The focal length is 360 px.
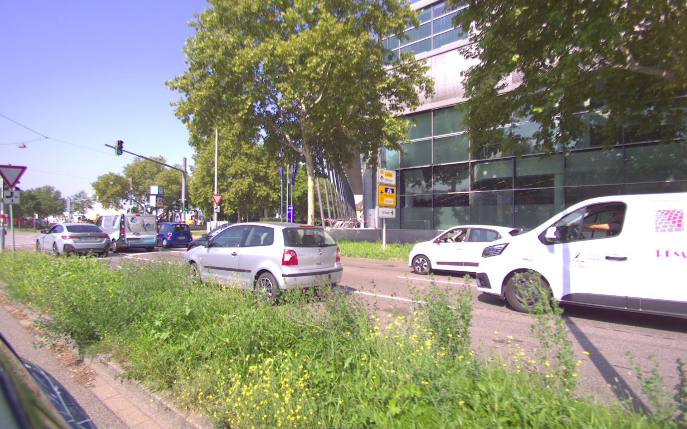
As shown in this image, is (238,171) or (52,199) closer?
(238,171)

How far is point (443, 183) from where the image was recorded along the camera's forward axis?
30.3 metres

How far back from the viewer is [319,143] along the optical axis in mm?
22421

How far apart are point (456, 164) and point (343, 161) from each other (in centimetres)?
1099

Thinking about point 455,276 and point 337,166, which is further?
point 337,166

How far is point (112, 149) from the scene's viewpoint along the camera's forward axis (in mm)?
20293

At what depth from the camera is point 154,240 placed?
18012 mm

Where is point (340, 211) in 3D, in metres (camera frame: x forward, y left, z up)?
(68.43, -0.38, 0.31)

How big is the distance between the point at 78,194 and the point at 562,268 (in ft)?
298

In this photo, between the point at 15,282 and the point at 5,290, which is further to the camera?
the point at 15,282

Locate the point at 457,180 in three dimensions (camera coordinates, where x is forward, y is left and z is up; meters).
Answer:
(30.15, -10.06, 2.70)

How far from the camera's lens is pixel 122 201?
79.9 m

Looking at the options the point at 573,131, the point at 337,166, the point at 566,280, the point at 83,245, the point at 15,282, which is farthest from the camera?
the point at 337,166

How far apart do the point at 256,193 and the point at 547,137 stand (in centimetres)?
3986

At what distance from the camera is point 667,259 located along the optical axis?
484cm

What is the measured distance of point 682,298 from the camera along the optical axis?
4.72 meters

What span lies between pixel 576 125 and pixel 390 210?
8538 millimetres

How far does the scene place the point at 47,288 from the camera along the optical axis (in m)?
6.19

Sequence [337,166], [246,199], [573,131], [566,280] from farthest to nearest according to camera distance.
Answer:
[246,199] > [337,166] > [573,131] > [566,280]

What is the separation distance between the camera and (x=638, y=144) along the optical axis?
17.8m

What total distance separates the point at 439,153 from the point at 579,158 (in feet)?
31.6

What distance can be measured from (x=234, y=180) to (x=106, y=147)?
33.6m

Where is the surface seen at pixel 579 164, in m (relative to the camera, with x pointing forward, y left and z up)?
(24.02, -16.22, 3.16)
